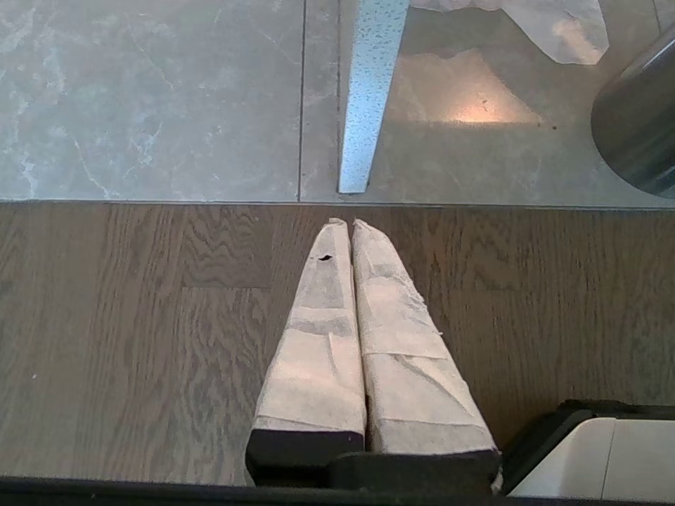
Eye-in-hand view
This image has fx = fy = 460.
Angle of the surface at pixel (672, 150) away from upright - 2°
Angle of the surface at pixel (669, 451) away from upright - 77°
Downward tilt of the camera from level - 74°
